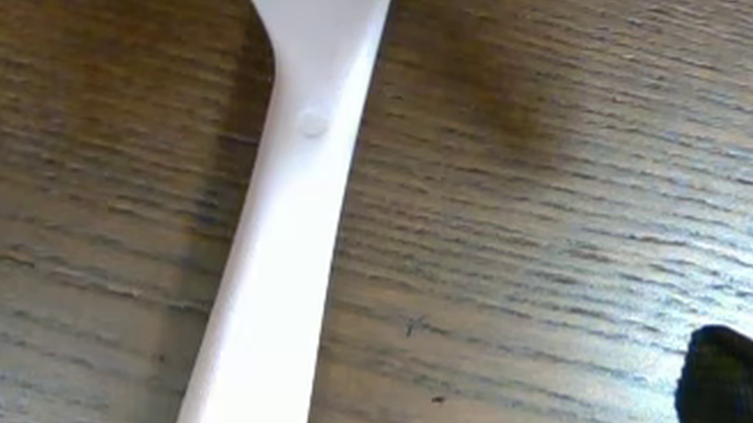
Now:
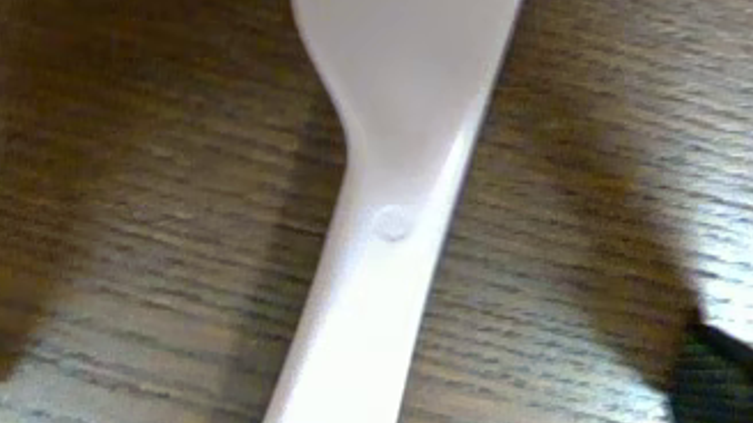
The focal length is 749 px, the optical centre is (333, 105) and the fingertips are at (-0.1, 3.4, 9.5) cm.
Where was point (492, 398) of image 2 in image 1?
[409, 292]
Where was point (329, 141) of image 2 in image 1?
[262, 63]
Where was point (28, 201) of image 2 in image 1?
[10, 118]
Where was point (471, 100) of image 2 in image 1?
[372, 19]
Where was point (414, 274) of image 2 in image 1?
[333, 178]
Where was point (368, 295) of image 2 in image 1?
[295, 201]
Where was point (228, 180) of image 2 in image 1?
[179, 97]
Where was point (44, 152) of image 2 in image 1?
[23, 75]
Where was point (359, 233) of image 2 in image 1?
[286, 144]
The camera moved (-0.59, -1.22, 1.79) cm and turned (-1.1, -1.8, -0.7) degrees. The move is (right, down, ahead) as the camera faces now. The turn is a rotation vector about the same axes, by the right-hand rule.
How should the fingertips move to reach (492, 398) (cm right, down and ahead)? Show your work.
Match in image 1: (409, 292)
Lens distortion: small
With the camera's turn undone = (409, 292) rotated by (1.1, 1.8, 0.7) degrees = (430, 278)
Disparity in y = 278 − 398 = -120 px
Pixels from centre = 278 − 105 = 173 px
Depth = (focal length × move down − pixels from centre × move ahead) / disparity = (749 × (-1.22) − 173 × 1.79) / (-120) = (-913.78 − 309.67) / (-120) = -1223.45 / (-120) = 10.2 cm
Right of the camera = (x − centre x) × depth / focal length = (492 − 333) × 10.2 / 749 = 2.2 cm
Down from the camera = (y − centre y) × depth / focal length = (398 − 105) × 10.2 / 749 = 4.0 cm
Offset = (right, down, depth) − fingertips = (2.2, 4.0, 10.2) − (-0.1, 3.4, 9.5) = (2.3, 0.6, 0.7) cm
Is that point where the fingertips would close? maybe
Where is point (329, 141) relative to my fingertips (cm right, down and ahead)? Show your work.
Match in image 1: (262, 63)
Lens distortion: small
With the camera's turn undone = (262, 63) rotated by (1.1, 1.8, 0.7) degrees = (286, 48)
Disparity in y = 48 − 141 = -93 px
Pixels from centre = 48 − 105 = -57 px
Depth = (focal length × move down − pixels from centre × move ahead) / disparity = (749 × (-1.22) − (-57) × 1.79) / (-93) = (-913.78 − (-102.03)) / (-93) = -811.75 / (-93) = 8.7 cm
Right of the camera = (x − centre x) × depth / focal length = (329 − 333) × 8.7 / 749 = 0.0 cm
Down from the camera = (y − centre y) × depth / focal length = (141 − 105) × 8.7 / 749 = 0.4 cm
Offset = (right, down, depth) − fingertips = (0.0, 0.4, 8.7) − (-0.1, 3.4, 9.5) = (0.1, -3.0, -0.8) cm
Is that point where the fingertips would close? no
